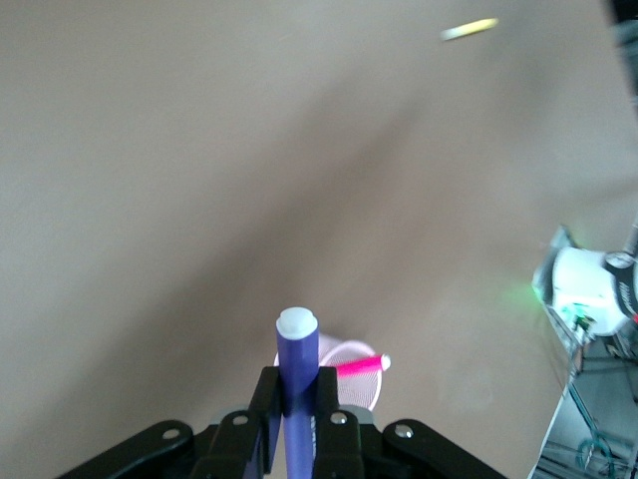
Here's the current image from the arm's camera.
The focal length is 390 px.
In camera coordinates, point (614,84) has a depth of 40.9 in.
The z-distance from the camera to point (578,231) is 35.6 in.
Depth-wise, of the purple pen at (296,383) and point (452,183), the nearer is the purple pen at (296,383).
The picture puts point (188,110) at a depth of 16.4 in.
